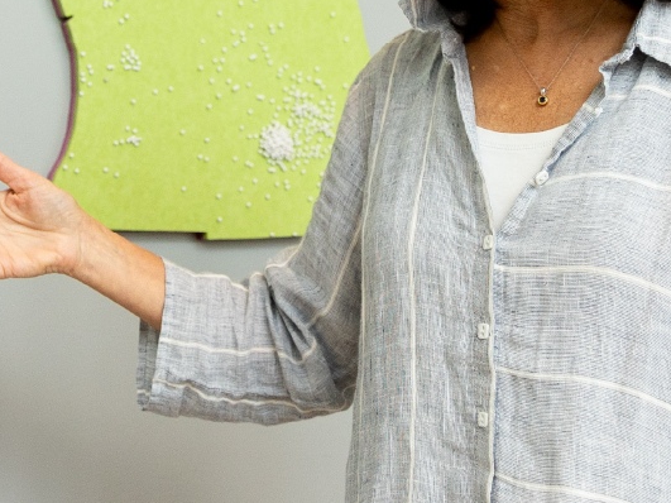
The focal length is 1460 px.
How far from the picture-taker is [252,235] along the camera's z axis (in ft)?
5.87

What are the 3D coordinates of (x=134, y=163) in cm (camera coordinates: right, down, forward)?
(-23, -10, 168)

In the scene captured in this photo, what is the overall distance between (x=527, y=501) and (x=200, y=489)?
691 mm

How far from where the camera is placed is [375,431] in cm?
124

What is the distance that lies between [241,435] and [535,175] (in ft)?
2.36

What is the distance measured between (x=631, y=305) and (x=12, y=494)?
2.48 feet

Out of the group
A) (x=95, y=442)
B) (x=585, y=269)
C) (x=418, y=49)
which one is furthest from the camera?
(x=95, y=442)

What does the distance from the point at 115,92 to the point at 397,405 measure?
626 mm

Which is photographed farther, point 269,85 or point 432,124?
point 269,85

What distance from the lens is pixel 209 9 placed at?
1770mm

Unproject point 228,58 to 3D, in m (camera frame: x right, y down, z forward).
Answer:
(-0.13, -0.23, 1.78)

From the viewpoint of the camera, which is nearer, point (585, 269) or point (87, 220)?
point (585, 269)

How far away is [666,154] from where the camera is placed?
1.16 metres

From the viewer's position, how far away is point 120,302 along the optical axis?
137cm

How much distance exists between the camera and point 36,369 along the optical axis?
1620 mm

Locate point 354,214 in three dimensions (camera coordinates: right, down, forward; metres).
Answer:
(0.02, -0.04, 1.39)

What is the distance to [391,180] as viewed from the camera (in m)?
1.28

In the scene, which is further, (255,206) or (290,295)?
(255,206)

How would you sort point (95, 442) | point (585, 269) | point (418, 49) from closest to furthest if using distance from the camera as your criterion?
point (585, 269)
point (418, 49)
point (95, 442)

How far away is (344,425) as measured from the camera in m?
1.91

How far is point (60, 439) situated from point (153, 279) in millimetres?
339

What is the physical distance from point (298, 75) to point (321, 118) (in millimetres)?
63

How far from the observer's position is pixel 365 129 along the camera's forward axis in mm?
1394
